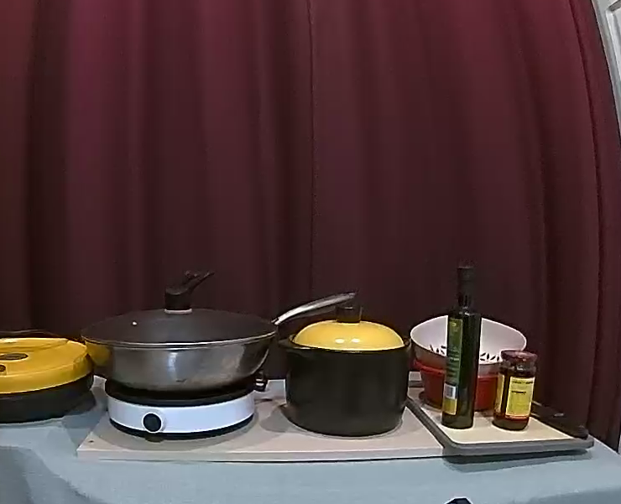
[request] the spot at pixel column 322, row 346 or the spot at pixel column 39, row 177 nearer to camera
[reply] the spot at pixel column 322, row 346
[request] From where this photo was taken, how far away is the spot at pixel column 440, row 288?
[reply] roughly 120.5 centimeters
[request] Find the depth of the spot at pixel column 149, row 291.
[reply] roughly 116.6 centimeters
[request] What's the camera depth reading for the spot at pixel column 555, row 362?
[reply] roughly 115.0 centimeters
[request] Along the viewing direction, how far away is the spot at pixel column 590, row 101?
[reply] roughly 107.9 centimeters
[request] The spot at pixel column 116, row 109 is how far from the camera?
[reply] roughly 113.7 centimeters
